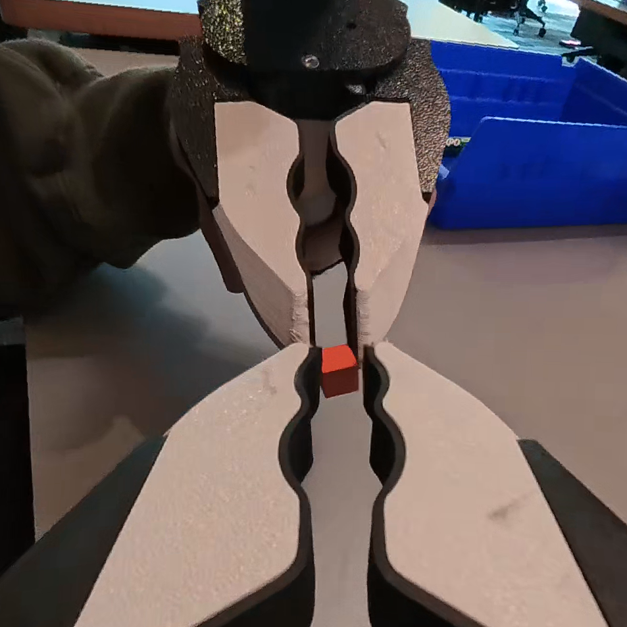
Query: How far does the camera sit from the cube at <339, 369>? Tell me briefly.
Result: 14.2 cm, roughly.
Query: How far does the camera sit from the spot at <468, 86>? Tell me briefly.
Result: 62.8 cm, roughly.
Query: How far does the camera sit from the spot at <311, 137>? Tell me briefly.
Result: 20.7 cm, roughly.
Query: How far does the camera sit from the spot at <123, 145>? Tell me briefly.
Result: 24.8 cm, roughly.
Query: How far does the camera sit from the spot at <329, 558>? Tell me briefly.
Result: 22.7 cm, roughly.
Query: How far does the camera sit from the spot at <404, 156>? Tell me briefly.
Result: 17.6 cm, roughly.
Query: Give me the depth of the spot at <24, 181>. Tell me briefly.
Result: 24.6 cm.
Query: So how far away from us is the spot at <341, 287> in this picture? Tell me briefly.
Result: 38.4 cm.
